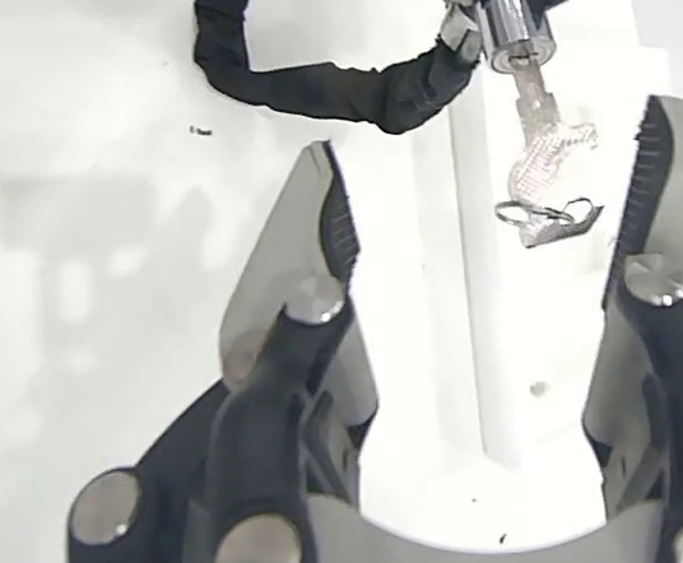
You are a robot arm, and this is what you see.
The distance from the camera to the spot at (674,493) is 0.063 metres.
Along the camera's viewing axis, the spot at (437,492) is 0.454 metres out.
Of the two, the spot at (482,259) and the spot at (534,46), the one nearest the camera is the spot at (534,46).
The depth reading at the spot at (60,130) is 0.352 metres.
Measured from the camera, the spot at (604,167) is 0.448 metres away.
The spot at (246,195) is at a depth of 0.388 metres.
